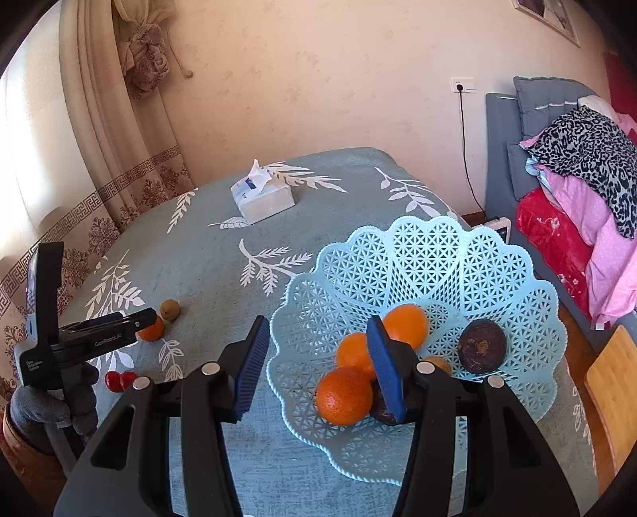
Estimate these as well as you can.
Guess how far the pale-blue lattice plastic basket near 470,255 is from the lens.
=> It's roughly 19 cm from the lens.
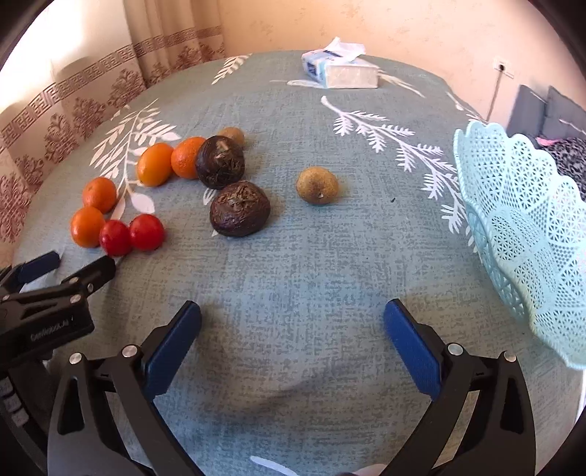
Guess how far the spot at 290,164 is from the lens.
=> It's roughly 18 cm from the lens.
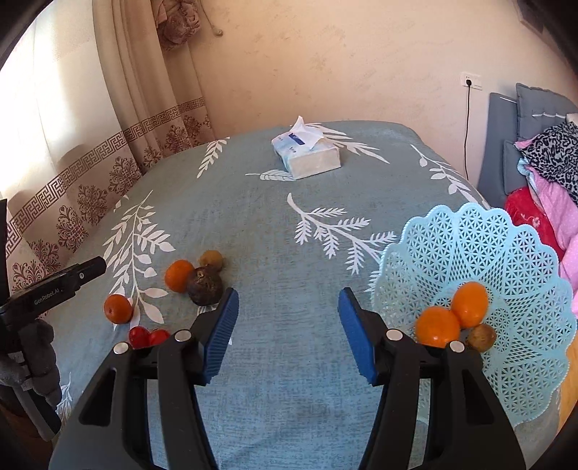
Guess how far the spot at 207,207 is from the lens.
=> It's roughly 36 cm from the lens.
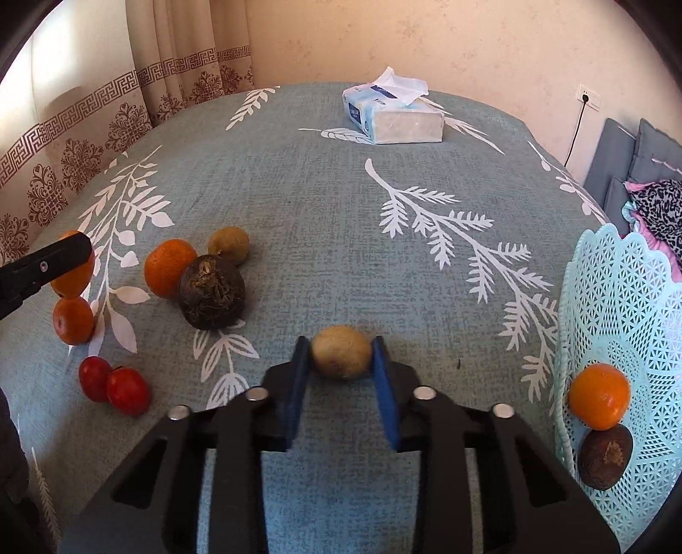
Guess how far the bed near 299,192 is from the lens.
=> It's roughly 21 cm from the lens.
